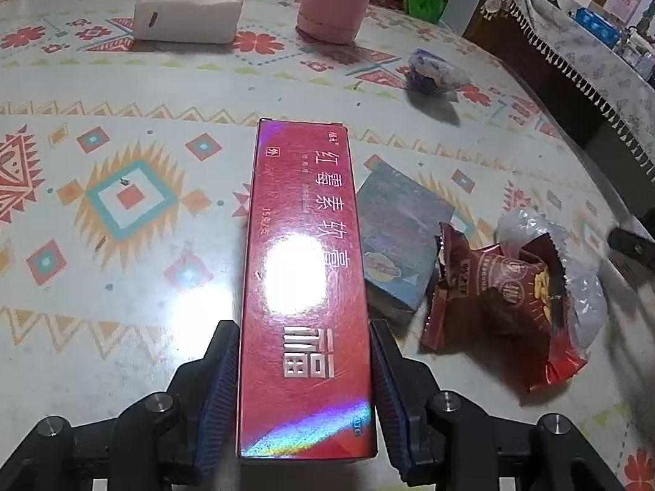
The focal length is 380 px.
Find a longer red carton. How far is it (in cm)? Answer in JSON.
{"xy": [304, 373], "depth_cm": 10.3}
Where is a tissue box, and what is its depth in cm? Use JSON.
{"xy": [188, 3], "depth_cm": 26.4}
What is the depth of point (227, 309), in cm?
16.1
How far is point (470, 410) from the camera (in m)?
0.073
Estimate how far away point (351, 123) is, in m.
0.273
